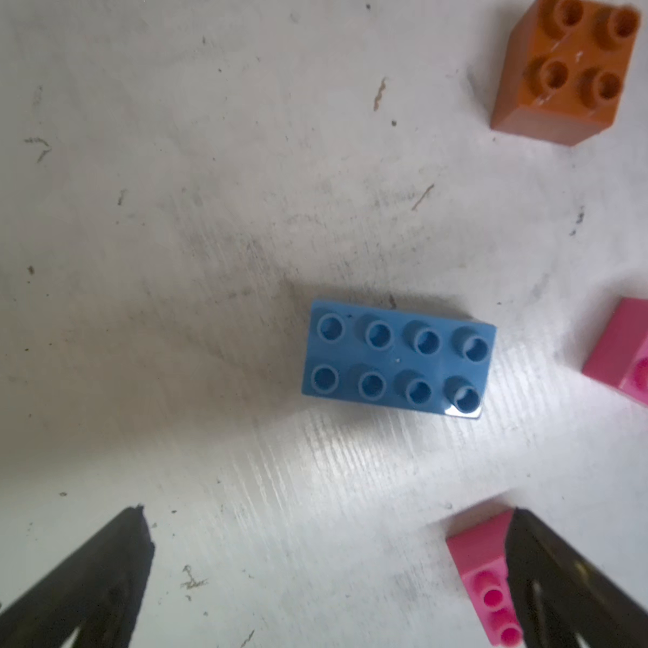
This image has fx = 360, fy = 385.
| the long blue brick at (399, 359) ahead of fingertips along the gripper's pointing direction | 43 millimeters. |
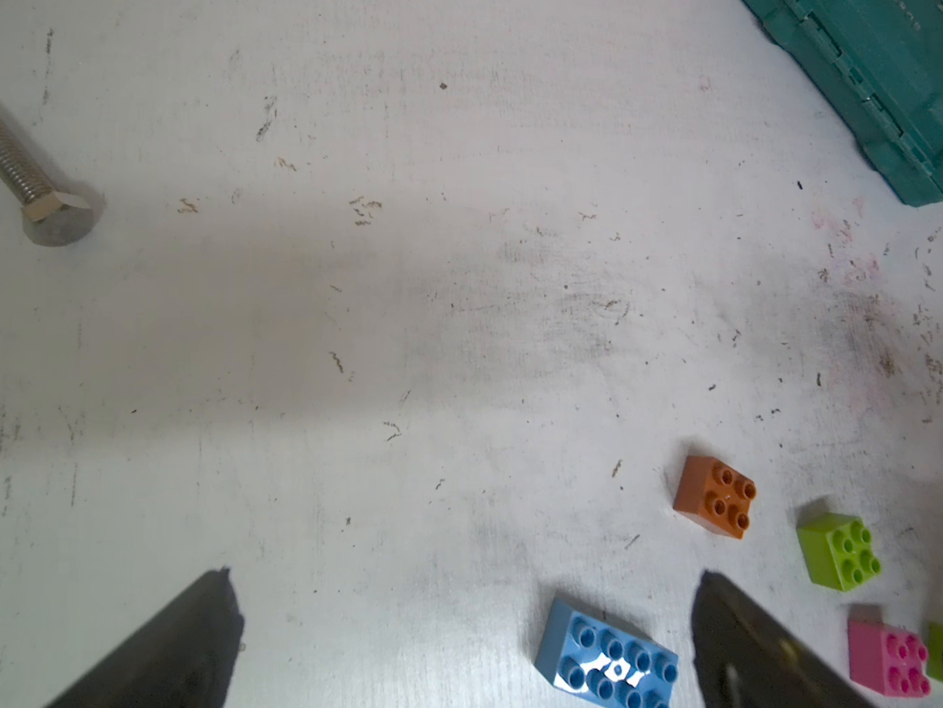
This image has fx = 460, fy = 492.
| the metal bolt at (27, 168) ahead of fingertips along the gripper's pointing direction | 139 millimeters. |
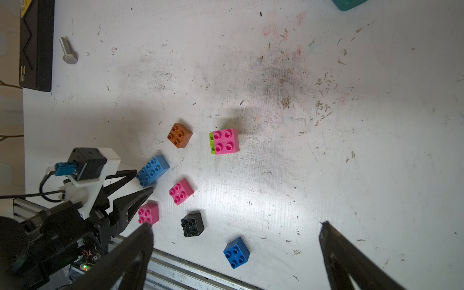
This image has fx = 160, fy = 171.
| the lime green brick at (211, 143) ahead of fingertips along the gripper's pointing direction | 159 millimeters. |
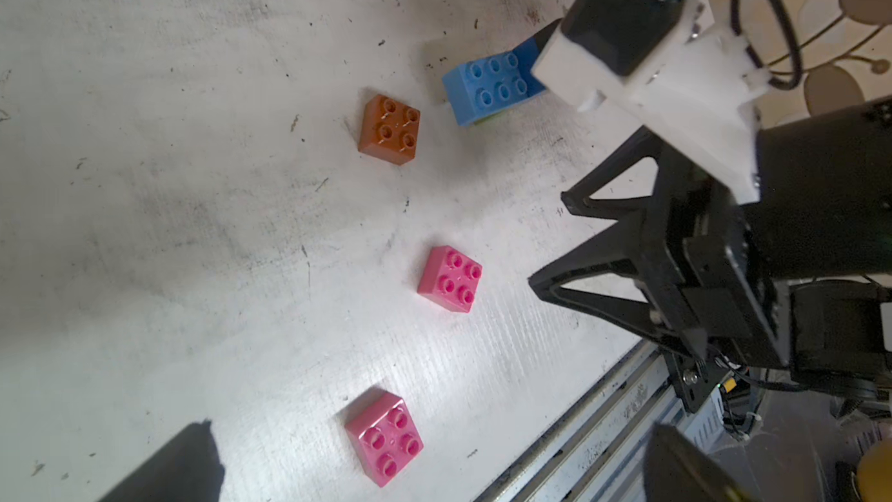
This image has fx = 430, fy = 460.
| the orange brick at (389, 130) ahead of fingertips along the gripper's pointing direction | 192 millimeters. |
